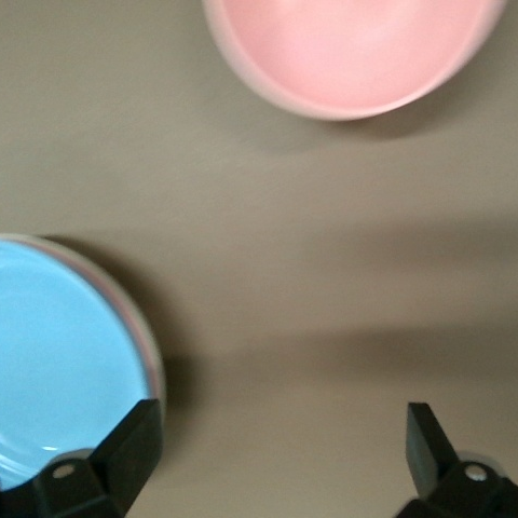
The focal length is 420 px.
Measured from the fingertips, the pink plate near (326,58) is 19.0 centimeters away.
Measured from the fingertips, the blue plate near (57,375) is 21.9 centimeters away.
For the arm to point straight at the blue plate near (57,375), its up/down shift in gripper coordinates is 3.7 centimeters down.
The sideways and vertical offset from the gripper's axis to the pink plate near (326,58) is 1.8 centimeters right and 16.5 centimeters up.
